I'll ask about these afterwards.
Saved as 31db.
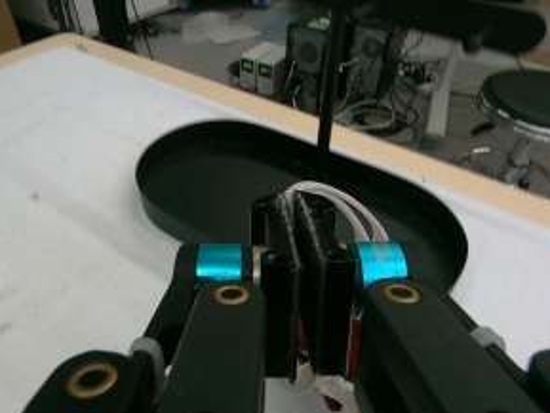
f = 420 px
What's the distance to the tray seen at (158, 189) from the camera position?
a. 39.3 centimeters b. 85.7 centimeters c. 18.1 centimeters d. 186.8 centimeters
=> a
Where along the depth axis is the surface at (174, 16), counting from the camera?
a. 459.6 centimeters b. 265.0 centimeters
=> b
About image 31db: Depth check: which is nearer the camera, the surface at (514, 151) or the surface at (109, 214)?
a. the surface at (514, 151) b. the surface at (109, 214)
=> b
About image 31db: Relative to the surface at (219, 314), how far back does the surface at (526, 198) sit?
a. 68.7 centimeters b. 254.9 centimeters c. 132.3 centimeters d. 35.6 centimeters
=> d
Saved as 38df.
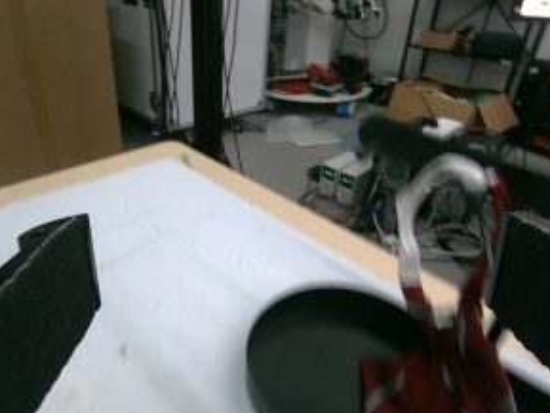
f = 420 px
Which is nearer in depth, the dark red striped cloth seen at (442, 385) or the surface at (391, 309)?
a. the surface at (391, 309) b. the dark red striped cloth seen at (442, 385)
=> b
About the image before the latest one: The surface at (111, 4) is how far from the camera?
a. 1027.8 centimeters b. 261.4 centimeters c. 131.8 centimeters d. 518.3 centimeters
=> c
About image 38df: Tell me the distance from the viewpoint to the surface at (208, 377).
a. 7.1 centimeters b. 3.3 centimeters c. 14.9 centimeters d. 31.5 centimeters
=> d
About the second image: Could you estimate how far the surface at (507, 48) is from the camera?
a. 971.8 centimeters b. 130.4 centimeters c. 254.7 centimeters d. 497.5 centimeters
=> c
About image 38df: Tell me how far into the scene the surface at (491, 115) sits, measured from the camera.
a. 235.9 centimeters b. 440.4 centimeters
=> a
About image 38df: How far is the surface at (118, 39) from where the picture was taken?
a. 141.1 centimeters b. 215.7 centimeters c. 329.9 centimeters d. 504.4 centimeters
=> b
